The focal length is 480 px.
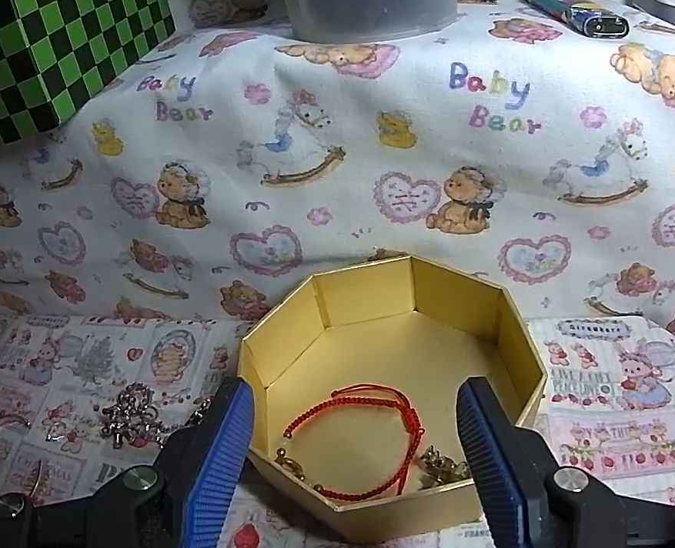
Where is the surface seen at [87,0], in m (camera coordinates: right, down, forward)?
(-0.120, -0.128, 0.173)

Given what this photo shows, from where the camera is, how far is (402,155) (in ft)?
0.61

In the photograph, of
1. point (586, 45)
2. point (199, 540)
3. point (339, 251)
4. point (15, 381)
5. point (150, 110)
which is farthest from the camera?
point (15, 381)

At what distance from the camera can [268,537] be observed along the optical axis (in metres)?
0.17

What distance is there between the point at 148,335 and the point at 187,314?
0.091 feet

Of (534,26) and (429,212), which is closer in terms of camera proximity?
(534,26)

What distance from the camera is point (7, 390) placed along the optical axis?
0.24m

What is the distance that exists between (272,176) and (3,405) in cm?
22.2

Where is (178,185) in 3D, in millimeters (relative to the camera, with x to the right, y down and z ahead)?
(-74, -41, 208)

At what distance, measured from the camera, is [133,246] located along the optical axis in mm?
242

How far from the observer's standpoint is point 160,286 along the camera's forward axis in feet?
0.86

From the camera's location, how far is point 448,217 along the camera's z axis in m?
0.21

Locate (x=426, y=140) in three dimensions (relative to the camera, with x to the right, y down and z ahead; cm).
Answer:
(3.4, -5.2, 17.8)

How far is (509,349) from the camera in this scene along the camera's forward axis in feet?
0.66

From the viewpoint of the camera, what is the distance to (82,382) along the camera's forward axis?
0.804 feet

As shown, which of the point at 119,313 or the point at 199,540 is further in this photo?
the point at 119,313

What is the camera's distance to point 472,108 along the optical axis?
161 millimetres

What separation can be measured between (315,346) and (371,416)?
51 mm

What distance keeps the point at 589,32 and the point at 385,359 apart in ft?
0.58

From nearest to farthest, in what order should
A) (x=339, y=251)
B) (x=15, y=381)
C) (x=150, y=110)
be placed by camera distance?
(x=150, y=110) → (x=339, y=251) → (x=15, y=381)

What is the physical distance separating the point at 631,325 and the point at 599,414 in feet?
0.22

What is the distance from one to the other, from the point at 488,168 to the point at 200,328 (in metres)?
0.18

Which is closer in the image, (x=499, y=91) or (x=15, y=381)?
(x=499, y=91)
